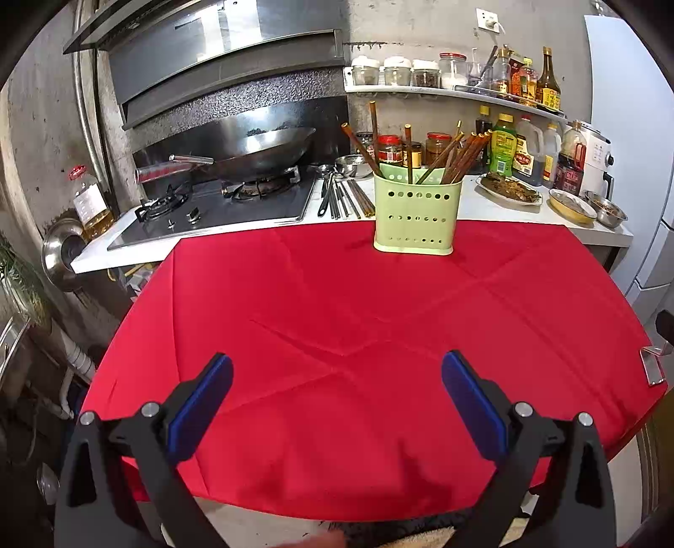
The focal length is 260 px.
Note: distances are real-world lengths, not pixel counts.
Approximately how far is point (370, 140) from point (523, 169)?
57.7 cm

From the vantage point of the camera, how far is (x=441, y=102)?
26.49 inches

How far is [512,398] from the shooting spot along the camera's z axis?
223 millimetres

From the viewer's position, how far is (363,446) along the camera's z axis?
21.5 cm

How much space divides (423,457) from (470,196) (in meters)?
0.648

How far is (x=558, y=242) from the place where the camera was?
1.396 ft

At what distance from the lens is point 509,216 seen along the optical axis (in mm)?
522

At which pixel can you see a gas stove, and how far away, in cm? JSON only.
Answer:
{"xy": [219, 207], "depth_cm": 66.8}

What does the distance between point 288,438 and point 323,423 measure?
0.040 metres

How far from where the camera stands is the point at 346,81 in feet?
2.062

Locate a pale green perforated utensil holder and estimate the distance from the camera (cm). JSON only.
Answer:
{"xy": [415, 215], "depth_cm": 38.8}

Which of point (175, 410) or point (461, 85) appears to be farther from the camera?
point (461, 85)

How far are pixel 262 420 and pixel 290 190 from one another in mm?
604

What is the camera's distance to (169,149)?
0.793 meters

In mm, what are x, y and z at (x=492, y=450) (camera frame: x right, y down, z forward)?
(48, 51, 57)

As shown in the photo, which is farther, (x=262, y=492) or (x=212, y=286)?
(x=212, y=286)

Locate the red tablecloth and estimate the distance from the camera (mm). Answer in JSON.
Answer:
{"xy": [358, 337], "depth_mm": 315}

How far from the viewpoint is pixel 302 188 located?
2.265ft

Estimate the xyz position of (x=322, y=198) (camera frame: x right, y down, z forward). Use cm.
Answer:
(-3.6, -22.2, 64.8)

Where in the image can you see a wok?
[261, 148]

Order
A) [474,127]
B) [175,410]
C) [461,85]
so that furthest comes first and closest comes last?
[474,127] > [461,85] > [175,410]
